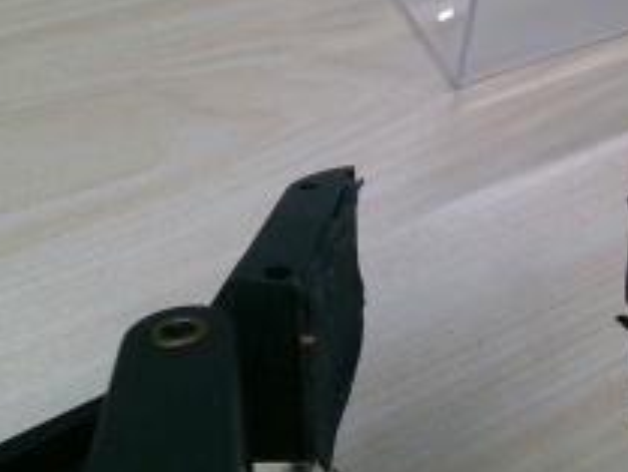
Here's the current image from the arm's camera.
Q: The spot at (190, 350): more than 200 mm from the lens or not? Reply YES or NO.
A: NO
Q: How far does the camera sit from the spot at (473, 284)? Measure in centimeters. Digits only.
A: 15
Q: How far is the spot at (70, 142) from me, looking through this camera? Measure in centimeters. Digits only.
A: 18
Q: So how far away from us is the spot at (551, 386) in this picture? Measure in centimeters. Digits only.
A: 14
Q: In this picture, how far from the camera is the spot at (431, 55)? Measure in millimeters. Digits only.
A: 190
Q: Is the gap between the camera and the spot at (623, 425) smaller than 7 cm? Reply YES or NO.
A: NO
